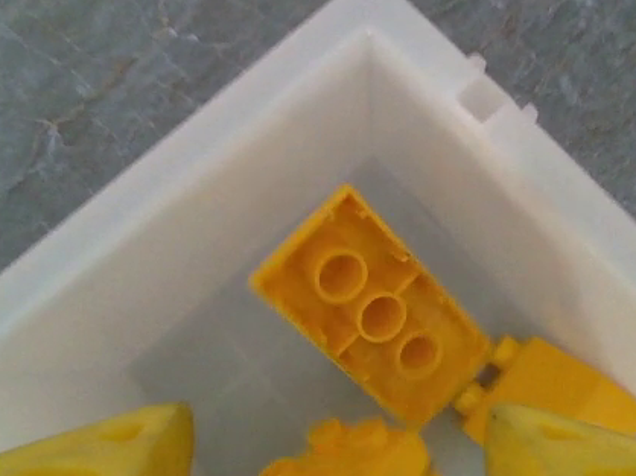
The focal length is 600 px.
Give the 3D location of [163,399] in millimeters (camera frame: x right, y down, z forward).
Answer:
(-46, 48, 181)

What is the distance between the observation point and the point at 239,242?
16.1 cm

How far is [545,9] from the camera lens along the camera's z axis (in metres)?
0.193

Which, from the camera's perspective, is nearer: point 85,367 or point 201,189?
point 201,189

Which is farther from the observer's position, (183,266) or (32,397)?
(183,266)

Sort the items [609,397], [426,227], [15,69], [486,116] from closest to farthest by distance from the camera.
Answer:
[486,116]
[609,397]
[426,227]
[15,69]

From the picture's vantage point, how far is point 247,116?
114mm

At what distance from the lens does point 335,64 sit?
0.375 feet

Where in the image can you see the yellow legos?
(372, 306)

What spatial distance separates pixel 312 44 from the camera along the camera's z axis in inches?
4.54

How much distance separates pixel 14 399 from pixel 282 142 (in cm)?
7.3

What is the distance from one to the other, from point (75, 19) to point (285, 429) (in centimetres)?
15.9

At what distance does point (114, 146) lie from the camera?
7.93 inches

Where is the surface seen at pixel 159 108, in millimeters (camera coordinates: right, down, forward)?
(-54, -44, 202)

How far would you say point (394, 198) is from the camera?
182 millimetres

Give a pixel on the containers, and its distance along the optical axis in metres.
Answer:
(227, 204), 0.132 metres

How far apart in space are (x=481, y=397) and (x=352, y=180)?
0.074 meters

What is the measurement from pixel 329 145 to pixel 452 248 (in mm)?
54

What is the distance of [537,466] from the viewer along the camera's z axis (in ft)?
0.239
